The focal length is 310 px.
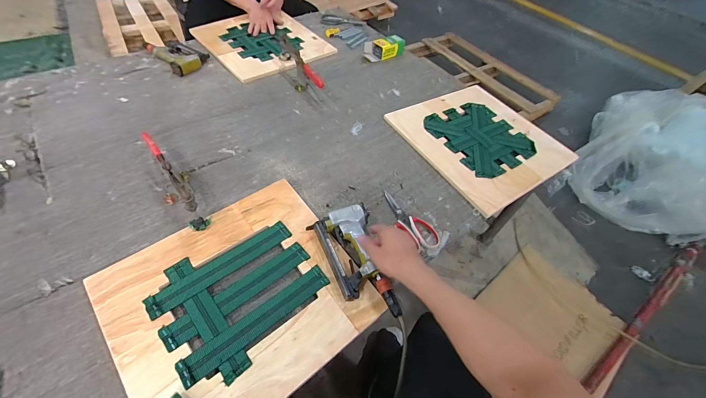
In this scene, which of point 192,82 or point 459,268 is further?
point 459,268

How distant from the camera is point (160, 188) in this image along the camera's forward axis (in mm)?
742

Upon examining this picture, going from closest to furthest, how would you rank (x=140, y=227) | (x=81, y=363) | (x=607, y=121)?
1. (x=81, y=363)
2. (x=140, y=227)
3. (x=607, y=121)

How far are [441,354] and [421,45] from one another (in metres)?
2.24

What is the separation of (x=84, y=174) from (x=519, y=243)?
59.53 inches

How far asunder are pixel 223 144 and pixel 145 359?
544mm

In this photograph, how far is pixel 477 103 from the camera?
3.407 ft

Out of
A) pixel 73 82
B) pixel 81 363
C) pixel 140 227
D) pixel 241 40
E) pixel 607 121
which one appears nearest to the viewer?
pixel 81 363

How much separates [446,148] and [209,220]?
2.127 feet

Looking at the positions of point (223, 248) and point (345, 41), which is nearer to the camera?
point (223, 248)

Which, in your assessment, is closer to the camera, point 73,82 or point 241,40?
point 73,82

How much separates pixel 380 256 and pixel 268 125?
56.1 centimetres

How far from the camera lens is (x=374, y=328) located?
3.433 ft

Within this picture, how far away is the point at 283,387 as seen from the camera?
0.50 m

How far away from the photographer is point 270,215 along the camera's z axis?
701mm

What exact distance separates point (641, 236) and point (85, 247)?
195.8 centimetres

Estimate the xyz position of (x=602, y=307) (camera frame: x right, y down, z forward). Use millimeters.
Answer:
(924, 402, 1132)

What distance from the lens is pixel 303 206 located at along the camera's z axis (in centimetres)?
72.6

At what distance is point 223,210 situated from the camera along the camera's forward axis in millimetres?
695

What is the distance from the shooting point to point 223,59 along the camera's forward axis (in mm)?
1092

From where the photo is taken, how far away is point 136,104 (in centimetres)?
92.2

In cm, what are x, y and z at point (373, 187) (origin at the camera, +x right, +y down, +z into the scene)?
(5.4, -2.9, 79.0)

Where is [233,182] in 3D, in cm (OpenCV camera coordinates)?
(-30.2, -4.2, 76.9)
